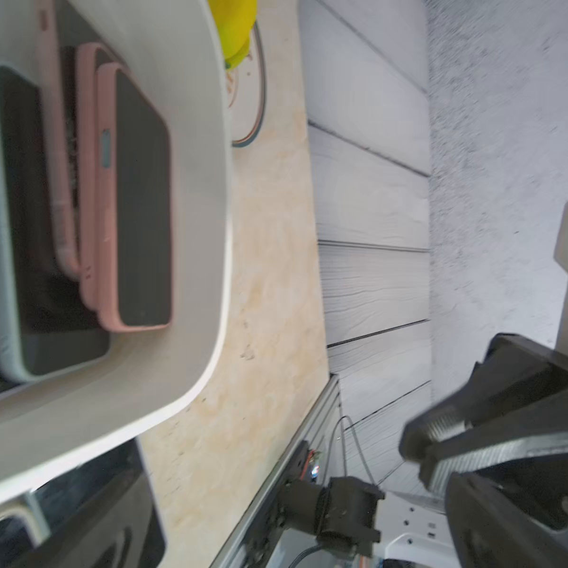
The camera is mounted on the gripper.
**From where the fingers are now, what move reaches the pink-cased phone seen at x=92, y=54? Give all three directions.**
10.3cm to the left / 12.1cm up / 14.3cm forward

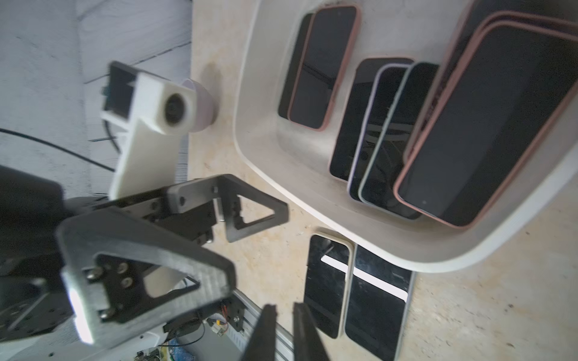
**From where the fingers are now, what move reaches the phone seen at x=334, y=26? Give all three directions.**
6.5cm to the right / 15.1cm up / 28.4cm forward

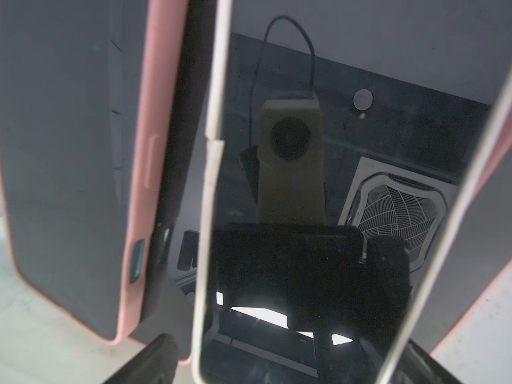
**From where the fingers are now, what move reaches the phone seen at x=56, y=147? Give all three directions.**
8.8cm to the left / 6.9cm up / 2.3cm forward

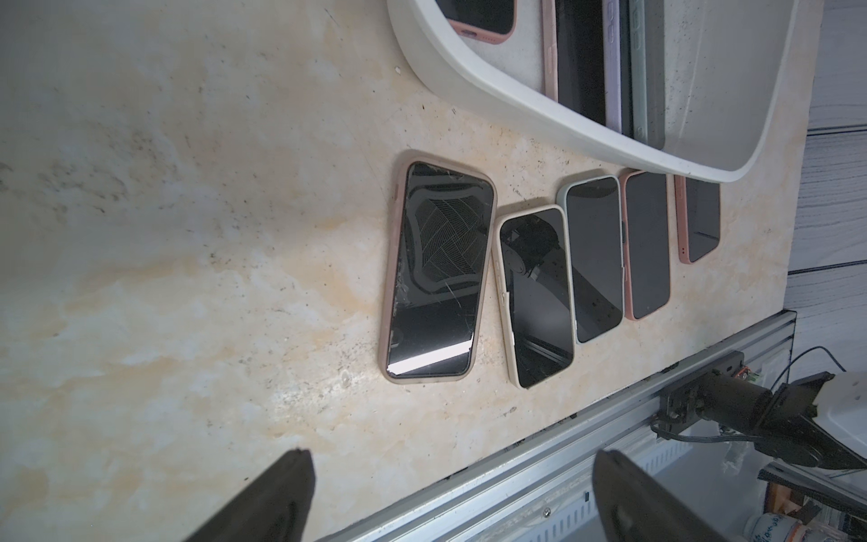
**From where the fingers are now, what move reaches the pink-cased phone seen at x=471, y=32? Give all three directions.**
2.0cm to the right / 13.9cm up / 19.9cm forward

